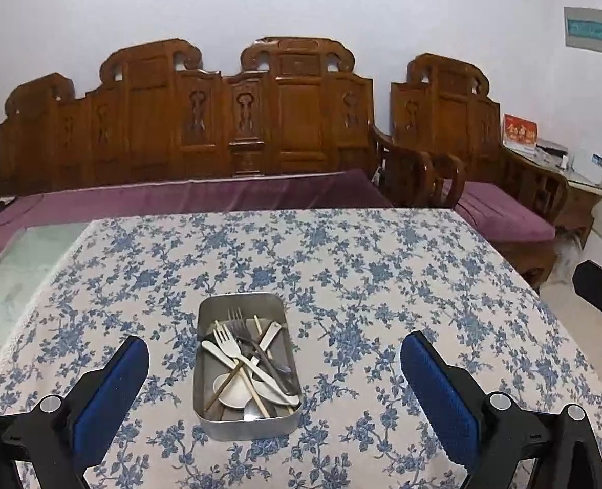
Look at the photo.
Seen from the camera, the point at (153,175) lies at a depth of 1.334 m.
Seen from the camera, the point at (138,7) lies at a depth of 1.031 m.
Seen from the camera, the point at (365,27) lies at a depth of 1.229 m.
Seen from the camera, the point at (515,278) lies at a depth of 0.606 m.
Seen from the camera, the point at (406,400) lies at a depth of 0.366 m.
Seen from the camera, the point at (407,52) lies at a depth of 1.298 m.
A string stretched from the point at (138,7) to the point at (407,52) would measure 1.333 m.
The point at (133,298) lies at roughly 0.504 m from the camera.
